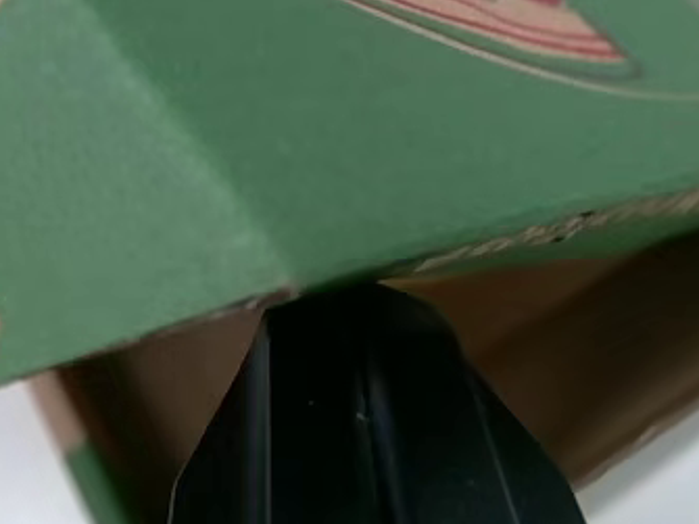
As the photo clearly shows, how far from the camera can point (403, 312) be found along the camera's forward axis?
7.9cm

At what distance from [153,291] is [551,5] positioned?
0.269ft

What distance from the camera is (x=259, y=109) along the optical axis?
6.9 centimetres

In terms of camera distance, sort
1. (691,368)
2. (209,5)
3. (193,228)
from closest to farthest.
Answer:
(193,228), (209,5), (691,368)

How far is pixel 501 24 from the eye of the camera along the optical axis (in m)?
0.103

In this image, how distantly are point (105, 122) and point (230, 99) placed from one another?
0.011m

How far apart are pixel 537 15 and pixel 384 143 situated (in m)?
0.052

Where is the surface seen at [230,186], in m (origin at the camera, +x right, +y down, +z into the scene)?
(-0.009, -0.006, 0.061)

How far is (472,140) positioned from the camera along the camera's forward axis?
74mm

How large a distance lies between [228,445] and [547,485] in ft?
0.088

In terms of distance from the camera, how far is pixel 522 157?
0.074 m

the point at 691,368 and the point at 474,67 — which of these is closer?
the point at 474,67

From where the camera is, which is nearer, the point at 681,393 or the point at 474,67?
the point at 474,67

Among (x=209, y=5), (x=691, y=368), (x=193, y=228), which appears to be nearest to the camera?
(x=193, y=228)

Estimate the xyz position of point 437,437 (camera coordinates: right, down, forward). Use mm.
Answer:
(7, 14, 69)

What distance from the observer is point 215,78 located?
0.070 metres

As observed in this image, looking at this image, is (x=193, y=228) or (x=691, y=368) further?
(x=691, y=368)

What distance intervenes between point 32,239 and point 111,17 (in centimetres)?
2.2

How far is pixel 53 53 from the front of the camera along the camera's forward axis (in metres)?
0.072

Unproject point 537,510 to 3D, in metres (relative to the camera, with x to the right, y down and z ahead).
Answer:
(0.015, 0.020, 0.067)

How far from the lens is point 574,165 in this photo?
0.077 m

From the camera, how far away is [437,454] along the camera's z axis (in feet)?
0.224
